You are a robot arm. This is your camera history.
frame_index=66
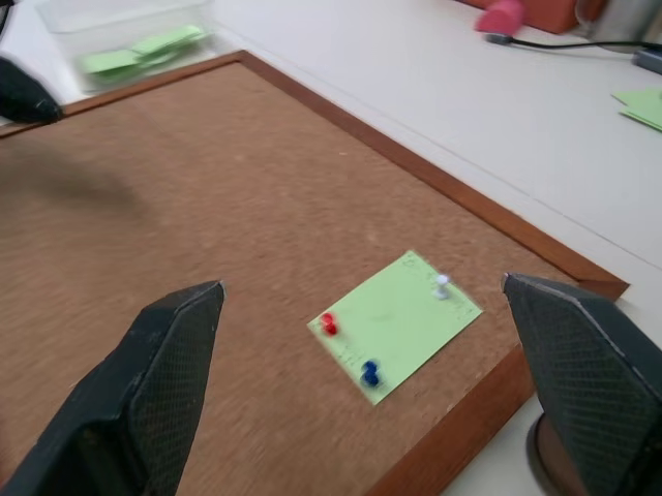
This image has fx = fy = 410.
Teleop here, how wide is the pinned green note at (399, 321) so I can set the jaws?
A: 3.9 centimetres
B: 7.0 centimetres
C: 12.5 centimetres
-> B
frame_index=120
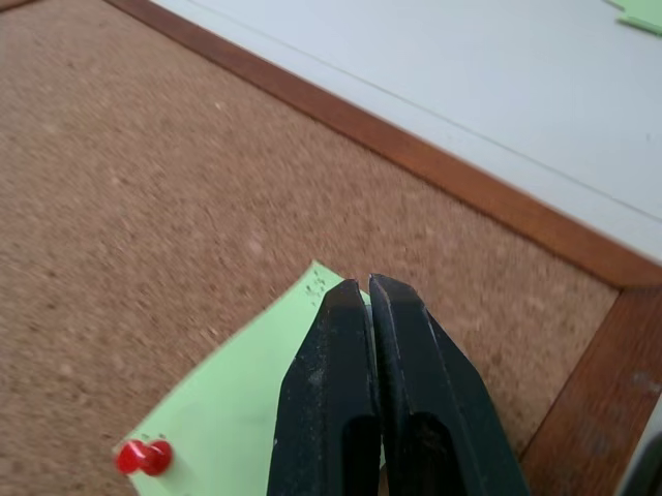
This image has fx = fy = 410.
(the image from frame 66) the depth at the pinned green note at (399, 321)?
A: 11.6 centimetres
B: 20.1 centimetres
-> B
